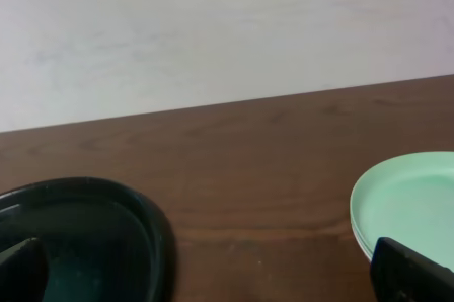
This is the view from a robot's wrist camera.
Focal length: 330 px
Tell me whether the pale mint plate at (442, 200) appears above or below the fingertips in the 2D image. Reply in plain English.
In the 2D image, the pale mint plate at (442, 200) is above the fingertips.
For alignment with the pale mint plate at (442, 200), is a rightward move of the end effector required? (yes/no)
yes
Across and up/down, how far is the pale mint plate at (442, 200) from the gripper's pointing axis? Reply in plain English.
Aligning the claw with the pale mint plate at (442, 200) in the tool frame takes 8.7 in right and 3.9 in down.
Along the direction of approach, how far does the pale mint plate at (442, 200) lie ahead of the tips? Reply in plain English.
Along the tool axis, the pale mint plate at (442, 200) sits beyond the tool tip by 7.3 in.
